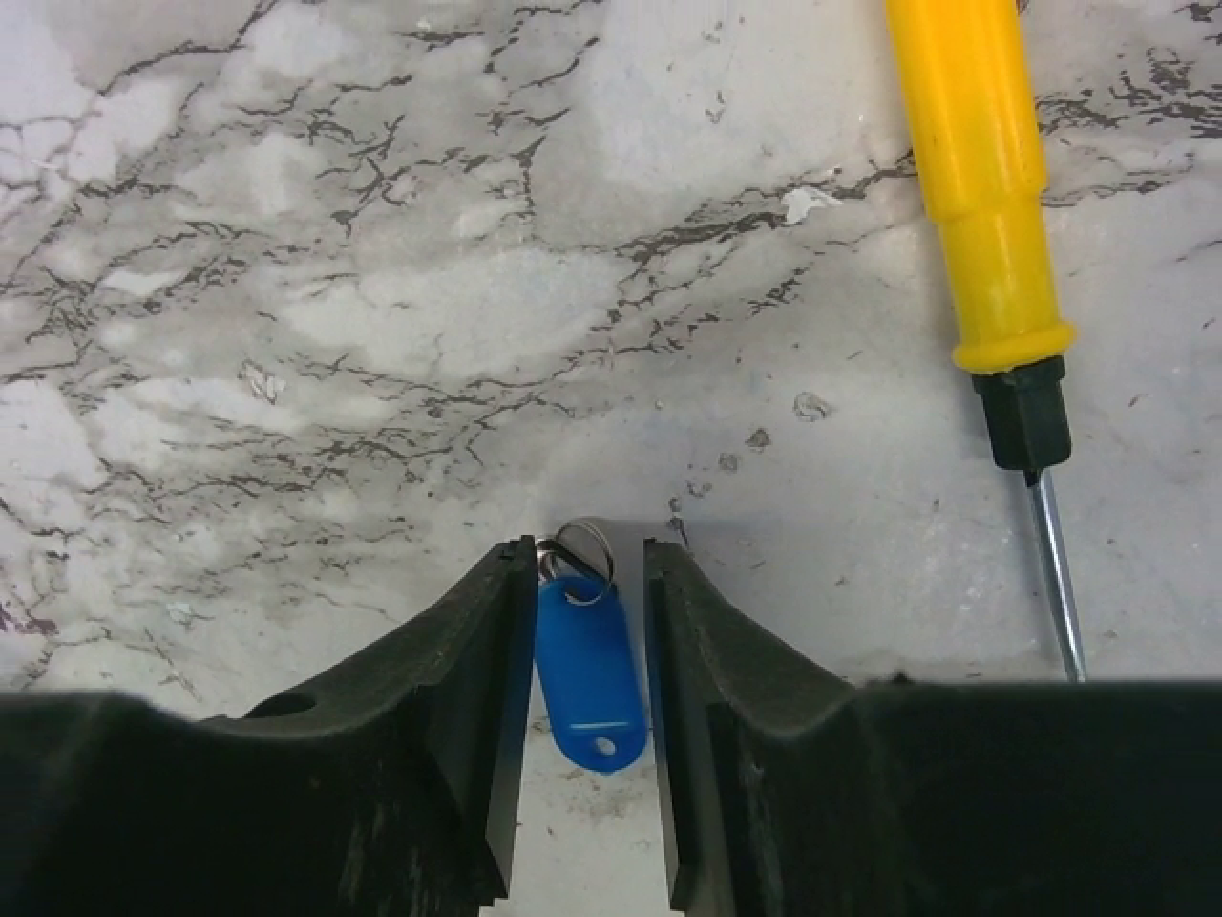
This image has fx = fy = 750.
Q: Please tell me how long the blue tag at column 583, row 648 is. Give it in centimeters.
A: Maybe 4.6 cm.
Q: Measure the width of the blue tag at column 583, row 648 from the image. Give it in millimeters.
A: Maybe 21 mm.
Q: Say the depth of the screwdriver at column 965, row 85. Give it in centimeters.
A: Estimated at 11.3 cm.
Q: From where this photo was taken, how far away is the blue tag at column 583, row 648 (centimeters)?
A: It's about 16.3 cm away.
